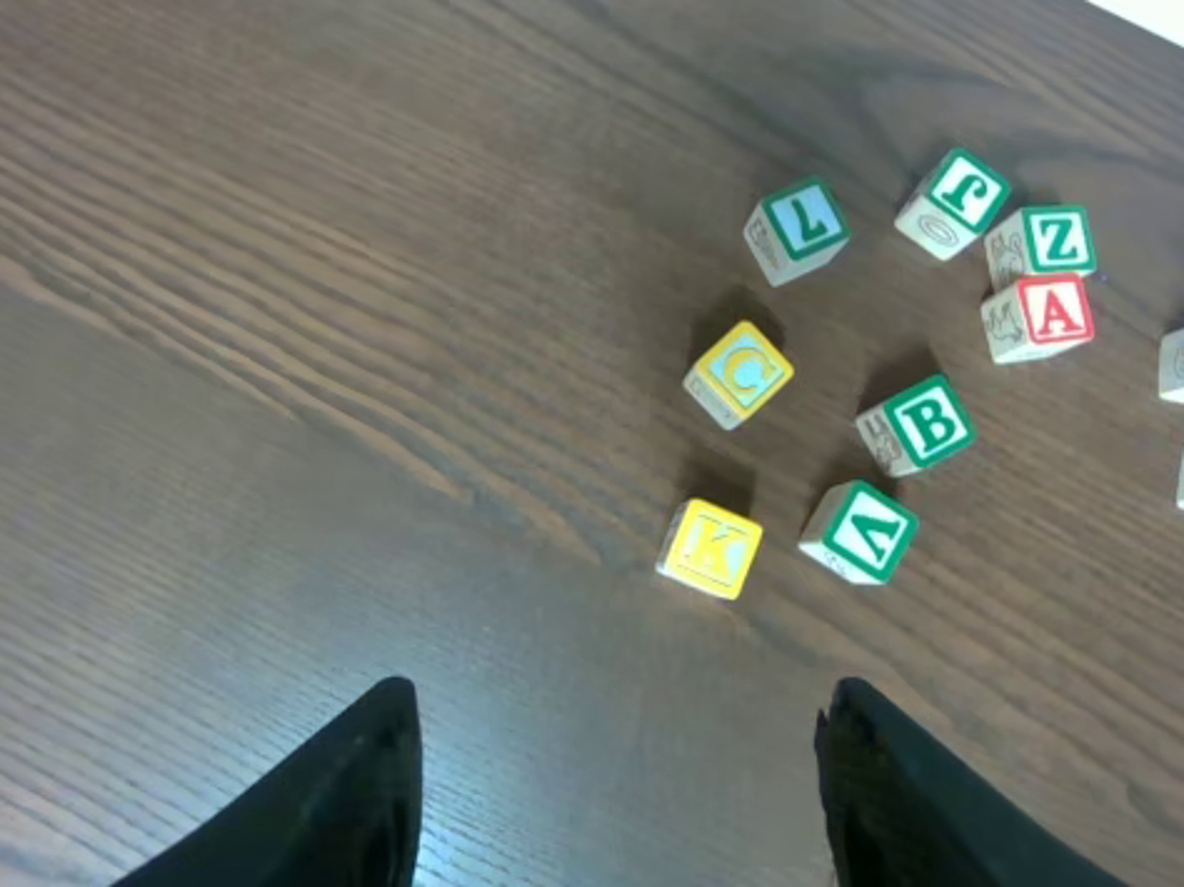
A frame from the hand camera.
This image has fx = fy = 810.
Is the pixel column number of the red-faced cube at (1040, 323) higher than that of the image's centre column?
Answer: Yes.
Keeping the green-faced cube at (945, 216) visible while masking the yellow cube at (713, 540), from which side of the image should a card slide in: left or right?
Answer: Left.
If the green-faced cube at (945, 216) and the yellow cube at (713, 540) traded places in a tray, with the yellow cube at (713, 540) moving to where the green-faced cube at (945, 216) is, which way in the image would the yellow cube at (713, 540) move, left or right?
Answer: Right.
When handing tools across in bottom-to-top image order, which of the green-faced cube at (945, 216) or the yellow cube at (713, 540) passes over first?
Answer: The yellow cube.
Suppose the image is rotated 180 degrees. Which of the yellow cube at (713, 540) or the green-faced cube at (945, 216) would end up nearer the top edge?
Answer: The yellow cube.
